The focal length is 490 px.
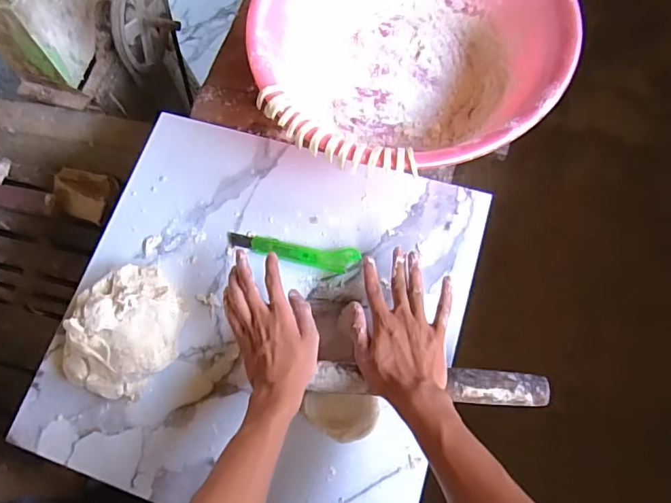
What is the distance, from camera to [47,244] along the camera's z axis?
3.415 ft

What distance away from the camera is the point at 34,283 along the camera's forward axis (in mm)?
1028

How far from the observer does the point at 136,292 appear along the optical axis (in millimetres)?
578

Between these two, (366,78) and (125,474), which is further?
(366,78)

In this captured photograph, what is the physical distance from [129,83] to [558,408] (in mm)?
1437

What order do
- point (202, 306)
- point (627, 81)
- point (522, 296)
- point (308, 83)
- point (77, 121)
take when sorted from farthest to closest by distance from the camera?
point (627, 81) > point (522, 296) > point (77, 121) > point (308, 83) > point (202, 306)

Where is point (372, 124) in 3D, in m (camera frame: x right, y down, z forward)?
(0.052, -0.184, 0.716)

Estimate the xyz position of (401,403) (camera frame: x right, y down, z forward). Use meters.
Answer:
(0.065, 0.151, 0.495)

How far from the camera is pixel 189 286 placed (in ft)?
2.070

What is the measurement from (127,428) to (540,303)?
1.276m

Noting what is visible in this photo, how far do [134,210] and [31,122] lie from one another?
1.703 ft

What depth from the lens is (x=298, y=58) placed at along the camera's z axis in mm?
722

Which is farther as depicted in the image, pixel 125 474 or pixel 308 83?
pixel 308 83

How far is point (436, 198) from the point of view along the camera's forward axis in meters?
0.671

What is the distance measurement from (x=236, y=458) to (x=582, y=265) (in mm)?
1362

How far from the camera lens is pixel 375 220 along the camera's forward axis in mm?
660

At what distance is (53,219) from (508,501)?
1018 millimetres

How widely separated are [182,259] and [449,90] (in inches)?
17.93

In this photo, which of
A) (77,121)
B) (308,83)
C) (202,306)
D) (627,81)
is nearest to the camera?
(202,306)

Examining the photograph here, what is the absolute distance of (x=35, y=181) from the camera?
3.685 feet

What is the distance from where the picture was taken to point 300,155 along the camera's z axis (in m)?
0.688

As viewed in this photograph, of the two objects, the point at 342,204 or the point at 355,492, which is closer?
the point at 355,492

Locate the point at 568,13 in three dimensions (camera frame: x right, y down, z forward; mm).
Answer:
(290, -298, 639)
